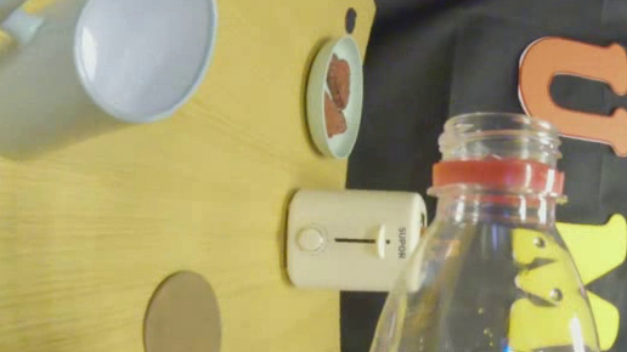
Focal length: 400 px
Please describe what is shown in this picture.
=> A clear, uncapped plastic bottle is seen close to the camera, with a pale mug, a cream toaster, a small dish of reddish-brown items and a round brown disc on a light wooden table against a dark backdrop with colourful letter shapes.
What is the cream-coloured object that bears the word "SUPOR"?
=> A toaster
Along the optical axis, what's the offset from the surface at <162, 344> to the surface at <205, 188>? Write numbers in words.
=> nine centimetres
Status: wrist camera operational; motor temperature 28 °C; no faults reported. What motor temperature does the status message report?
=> 28 °C
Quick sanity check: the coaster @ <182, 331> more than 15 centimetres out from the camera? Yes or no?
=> yes
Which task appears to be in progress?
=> A bottle appears to be being handled, possibly to pour from it.
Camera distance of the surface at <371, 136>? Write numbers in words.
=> eighty-one centimetres
